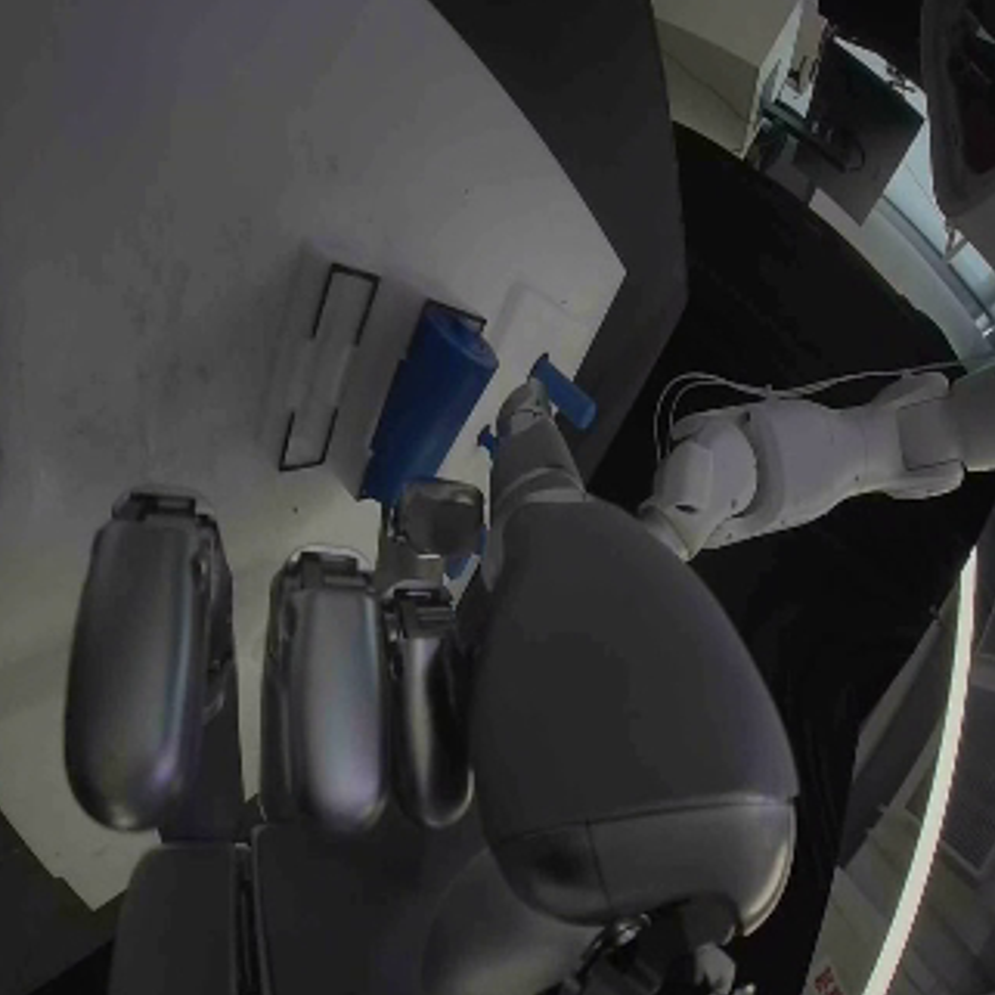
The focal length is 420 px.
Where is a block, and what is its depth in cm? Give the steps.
Position in the image: (426, 398)
Edges: (388, 395), (463, 426)
Size in the image = √((463 - 388)² + (426 - 395)²) = 81 px
Actual size ≈ 2.8 cm
Distance = focal length · actual size / size in the image = 420 · 2.8 / 81 = 14.5 cm
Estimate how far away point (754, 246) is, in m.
1.038
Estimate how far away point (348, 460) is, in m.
0.149
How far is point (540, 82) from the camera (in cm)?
12.9
